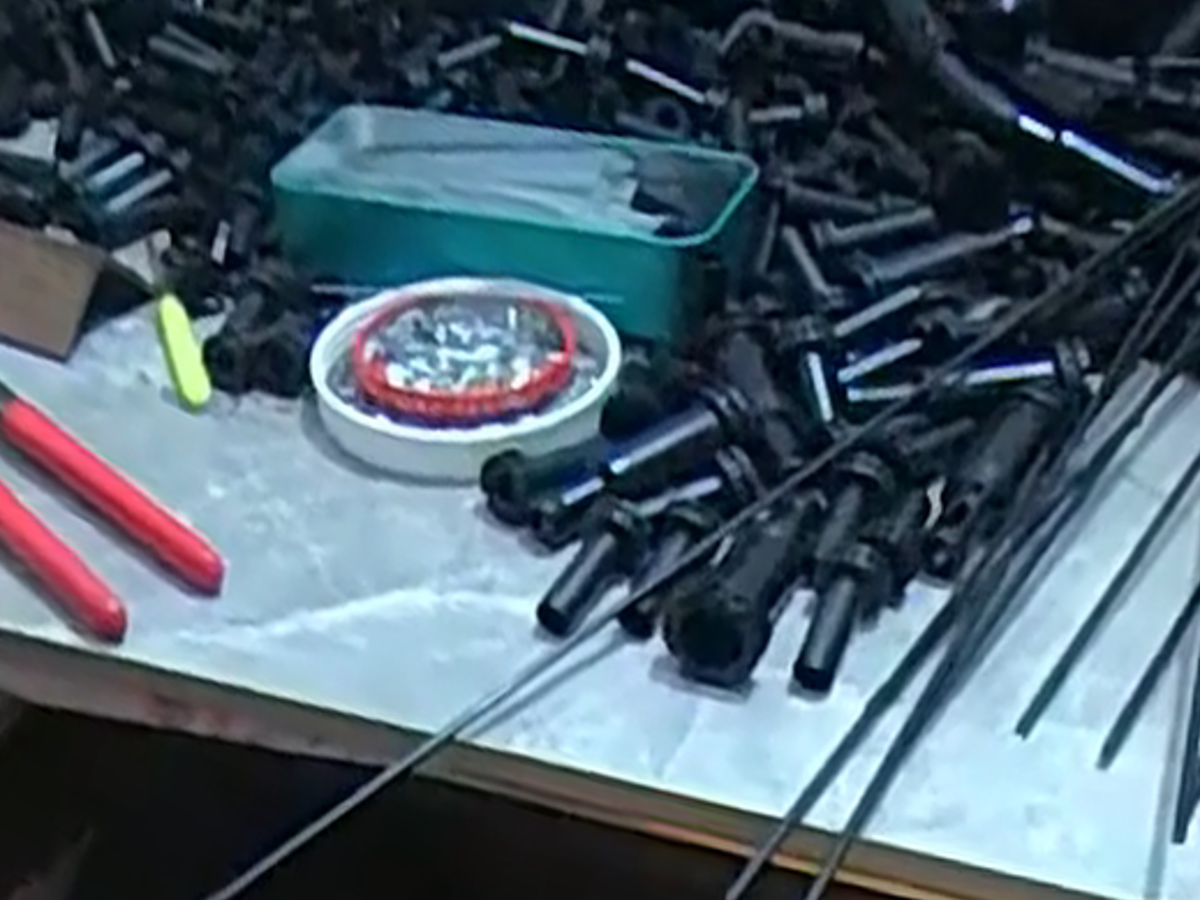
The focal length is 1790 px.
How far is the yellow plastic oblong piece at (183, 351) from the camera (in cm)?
55.9
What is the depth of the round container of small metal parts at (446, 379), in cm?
53.8
